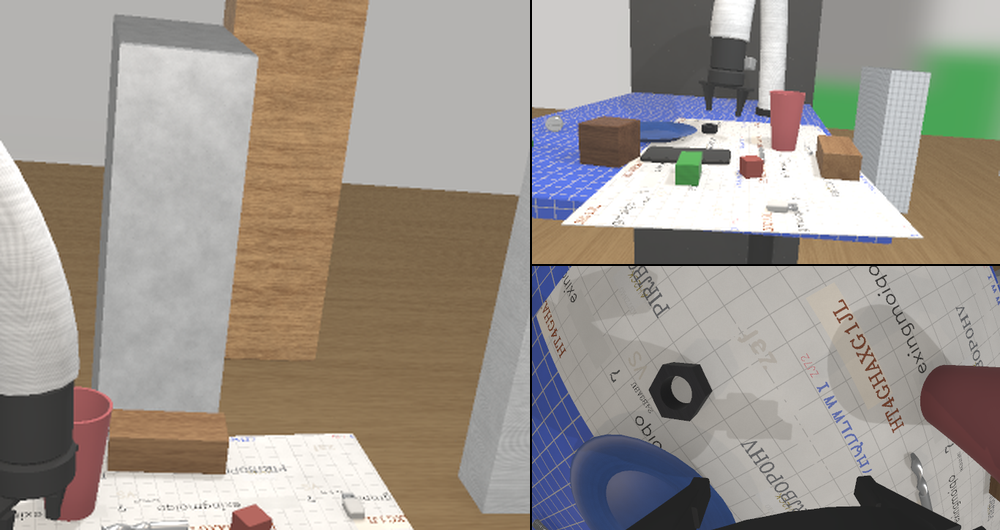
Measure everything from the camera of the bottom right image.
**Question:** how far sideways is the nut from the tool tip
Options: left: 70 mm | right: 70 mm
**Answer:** left: 70 mm

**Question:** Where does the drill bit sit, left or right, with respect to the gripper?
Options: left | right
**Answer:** right

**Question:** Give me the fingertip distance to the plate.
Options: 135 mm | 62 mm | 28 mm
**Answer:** 135 mm

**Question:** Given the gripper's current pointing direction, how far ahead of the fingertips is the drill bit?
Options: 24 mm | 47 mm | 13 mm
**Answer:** 47 mm

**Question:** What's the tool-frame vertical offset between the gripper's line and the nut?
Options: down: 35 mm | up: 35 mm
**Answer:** up: 35 mm

